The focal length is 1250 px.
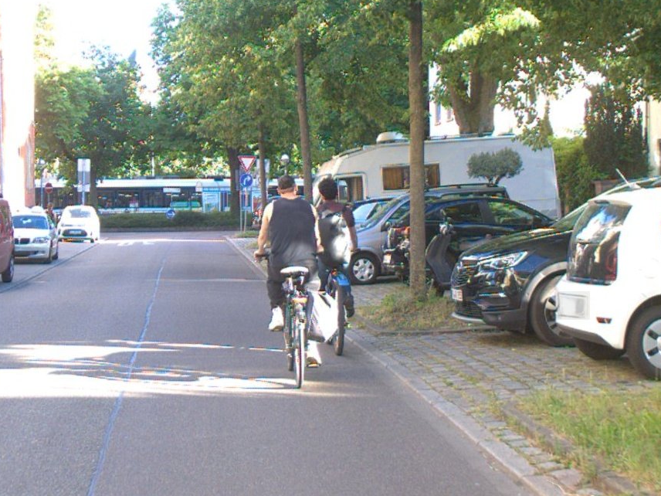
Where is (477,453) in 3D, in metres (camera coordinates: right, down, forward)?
(0.91, 1.21, 7.93)

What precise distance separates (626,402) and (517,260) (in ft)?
13.5

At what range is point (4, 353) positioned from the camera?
41.9 feet

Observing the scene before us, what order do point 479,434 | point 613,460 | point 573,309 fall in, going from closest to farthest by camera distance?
point 613,460 → point 479,434 → point 573,309

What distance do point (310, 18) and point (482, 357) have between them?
15.4 m

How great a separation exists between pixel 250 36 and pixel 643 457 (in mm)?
23180

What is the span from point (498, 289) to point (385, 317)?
3.28 meters

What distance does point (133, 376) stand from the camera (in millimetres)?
10886

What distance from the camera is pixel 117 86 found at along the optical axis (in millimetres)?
71913

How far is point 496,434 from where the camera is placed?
8.38 meters

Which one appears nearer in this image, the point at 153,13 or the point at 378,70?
the point at 378,70

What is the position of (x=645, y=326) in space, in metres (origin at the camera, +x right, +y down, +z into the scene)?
(2.51, 0.59, 10.29)

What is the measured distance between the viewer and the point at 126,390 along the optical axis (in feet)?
33.0

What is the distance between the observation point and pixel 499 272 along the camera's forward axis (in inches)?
500

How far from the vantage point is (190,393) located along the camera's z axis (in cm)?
999

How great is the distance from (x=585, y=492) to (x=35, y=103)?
56.6 m

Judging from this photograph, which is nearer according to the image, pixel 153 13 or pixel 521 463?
pixel 521 463

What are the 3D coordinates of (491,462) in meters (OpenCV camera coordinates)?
(0.97, 1.24, 7.73)

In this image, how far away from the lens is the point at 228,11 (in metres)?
27.3

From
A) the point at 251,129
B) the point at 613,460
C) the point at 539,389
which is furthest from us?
the point at 251,129

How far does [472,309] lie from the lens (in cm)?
1353

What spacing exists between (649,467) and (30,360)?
23.4ft

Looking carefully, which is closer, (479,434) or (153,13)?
(479,434)
